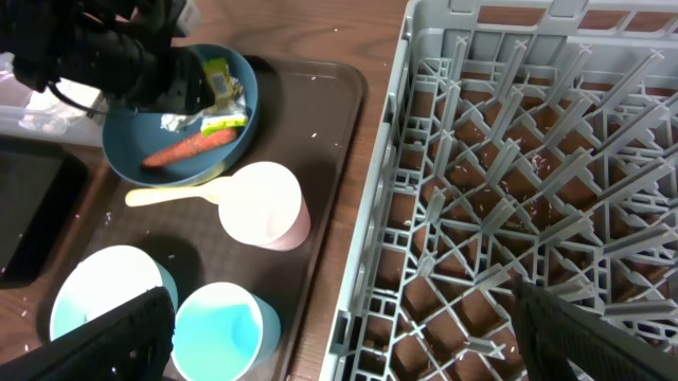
Using clock directions with 12 straight ahead, is the light blue bowl at <227, 329> nearer 9 o'clock or 3 o'clock for someone behind the camera facing the same way?
[A] 3 o'clock [B] 9 o'clock
Answer: [B]
To set a cup down right next to the grey rack at <521, 185>, which side of the image should it go on, right or left?
[A] right [B] left
Answer: [A]
